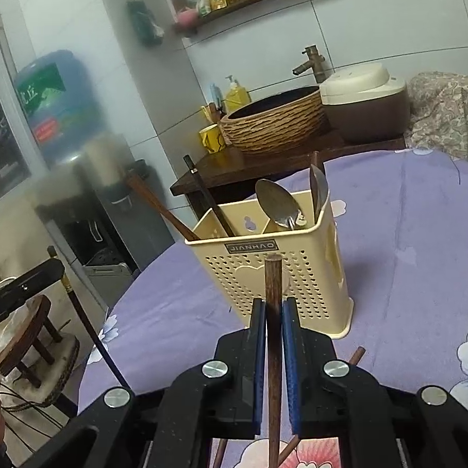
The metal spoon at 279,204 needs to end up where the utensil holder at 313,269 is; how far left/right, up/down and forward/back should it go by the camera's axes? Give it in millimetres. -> 30 mm to the right, 60 mm down, 42 mm back
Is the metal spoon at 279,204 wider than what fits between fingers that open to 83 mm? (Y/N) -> N
